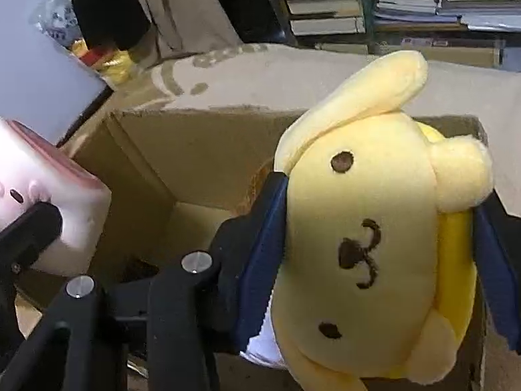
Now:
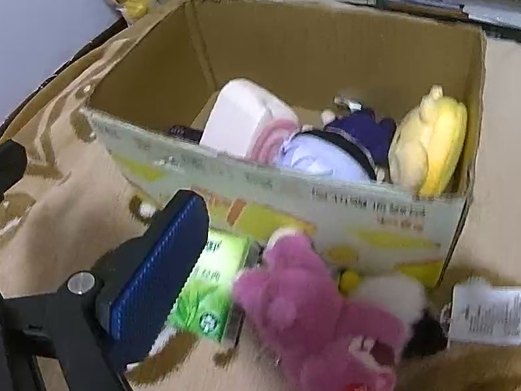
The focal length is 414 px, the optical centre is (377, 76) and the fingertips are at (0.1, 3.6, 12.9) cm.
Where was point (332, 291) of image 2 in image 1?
out of view
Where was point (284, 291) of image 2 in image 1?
out of view
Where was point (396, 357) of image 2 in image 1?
out of view
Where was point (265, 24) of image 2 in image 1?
[198, 133]
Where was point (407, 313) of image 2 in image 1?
out of view
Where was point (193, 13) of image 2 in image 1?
[119, 128]
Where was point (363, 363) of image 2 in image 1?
out of view
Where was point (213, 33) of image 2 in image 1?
[147, 144]
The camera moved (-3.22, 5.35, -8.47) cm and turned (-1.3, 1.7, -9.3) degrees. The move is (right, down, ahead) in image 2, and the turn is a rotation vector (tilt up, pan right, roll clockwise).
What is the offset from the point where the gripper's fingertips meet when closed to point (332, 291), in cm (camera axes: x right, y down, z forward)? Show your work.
Same point in image 1: out of view, so can't triangulate
Depth ≈ 19.6 cm
Right of the camera ≈ -2.4 cm
Down from the camera ≈ 11.4 cm
Offset = (right, down, depth) − fingertips = (-2.4, 11.4, 19.6) − (0.1, 3.6, 12.9) = (-2.5, 7.8, 6.7) cm
Between the fingers? no
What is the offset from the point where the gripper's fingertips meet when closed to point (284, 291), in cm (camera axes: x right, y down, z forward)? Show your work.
Same point in image 1: out of view, so can't triangulate
Depth ≈ 18.6 cm
Right of the camera ≈ -4.7 cm
Down from the camera ≈ 11.0 cm
Offset = (right, down, depth) − fingertips = (-4.7, 11.0, 18.6) − (0.1, 3.6, 12.9) = (-4.8, 7.4, 5.7) cm
Between the fingers? no
